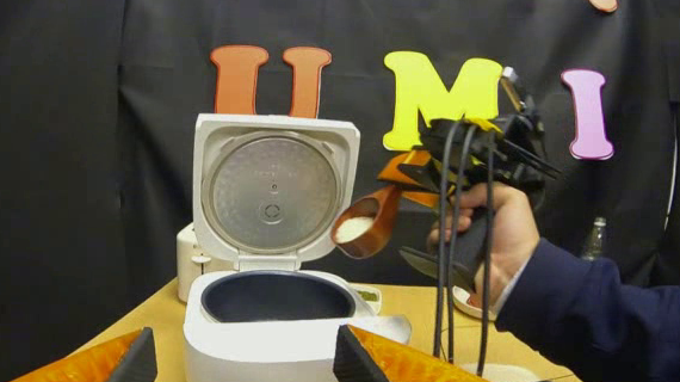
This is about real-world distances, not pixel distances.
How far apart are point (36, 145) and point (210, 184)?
507 mm

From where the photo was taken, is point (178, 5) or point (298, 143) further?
point (178, 5)

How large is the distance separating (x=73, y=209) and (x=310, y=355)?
2.479 feet

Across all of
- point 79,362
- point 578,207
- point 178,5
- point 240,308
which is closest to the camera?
point 79,362

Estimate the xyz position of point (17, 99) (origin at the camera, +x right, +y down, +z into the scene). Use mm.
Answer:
(-663, -213, 561)

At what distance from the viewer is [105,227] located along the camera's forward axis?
0.845 m

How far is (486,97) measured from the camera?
3.152 feet

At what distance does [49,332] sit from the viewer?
668mm

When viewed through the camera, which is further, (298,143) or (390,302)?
(390,302)

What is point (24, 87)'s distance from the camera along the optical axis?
57.1 centimetres

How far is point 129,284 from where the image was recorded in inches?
36.69

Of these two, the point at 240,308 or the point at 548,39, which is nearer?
the point at 240,308

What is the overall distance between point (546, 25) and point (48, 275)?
1.531 m

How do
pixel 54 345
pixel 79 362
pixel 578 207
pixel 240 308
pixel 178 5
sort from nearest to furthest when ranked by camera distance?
1. pixel 79 362
2. pixel 240 308
3. pixel 54 345
4. pixel 178 5
5. pixel 578 207

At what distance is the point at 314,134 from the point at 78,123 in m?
0.630

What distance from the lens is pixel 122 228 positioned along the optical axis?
0.904 metres

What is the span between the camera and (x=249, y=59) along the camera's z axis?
2.999 ft

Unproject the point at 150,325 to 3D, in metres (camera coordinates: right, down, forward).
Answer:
(-0.314, 0.274, 0.566)

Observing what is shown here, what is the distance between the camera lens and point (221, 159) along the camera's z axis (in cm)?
47.9

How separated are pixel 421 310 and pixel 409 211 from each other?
320mm

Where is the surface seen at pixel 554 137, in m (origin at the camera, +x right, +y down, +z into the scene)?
(0.616, -0.153, 0.948)

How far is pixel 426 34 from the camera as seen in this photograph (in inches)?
37.11

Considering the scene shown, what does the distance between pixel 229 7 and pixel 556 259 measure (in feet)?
3.247
